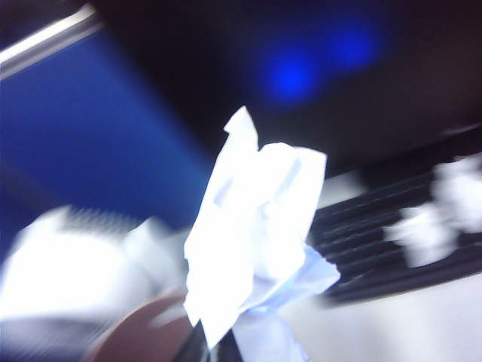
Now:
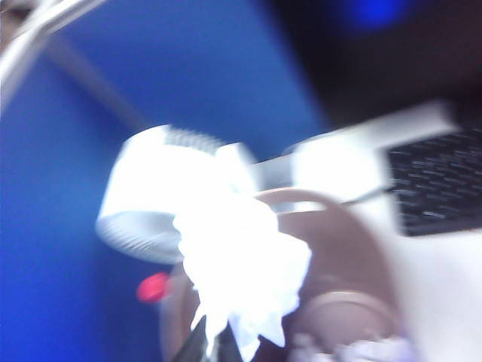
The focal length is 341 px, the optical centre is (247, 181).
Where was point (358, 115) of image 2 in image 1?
hidden
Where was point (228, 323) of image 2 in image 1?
moved
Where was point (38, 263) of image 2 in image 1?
out of view
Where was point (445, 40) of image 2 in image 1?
[323, 124]
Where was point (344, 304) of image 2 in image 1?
out of view
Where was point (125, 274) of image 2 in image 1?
out of view
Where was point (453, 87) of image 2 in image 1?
[339, 162]
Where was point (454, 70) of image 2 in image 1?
[337, 149]
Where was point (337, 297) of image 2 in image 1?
out of view
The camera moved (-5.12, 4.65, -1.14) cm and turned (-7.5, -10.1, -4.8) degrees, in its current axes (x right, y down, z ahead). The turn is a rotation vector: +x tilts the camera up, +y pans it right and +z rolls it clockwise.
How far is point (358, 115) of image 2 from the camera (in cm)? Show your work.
In image 1: hidden, so can't triangulate
Depth: about 45.0 cm
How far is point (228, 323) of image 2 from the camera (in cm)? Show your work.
In image 1: it moved, so can't triangulate
Depth: about 8.8 cm
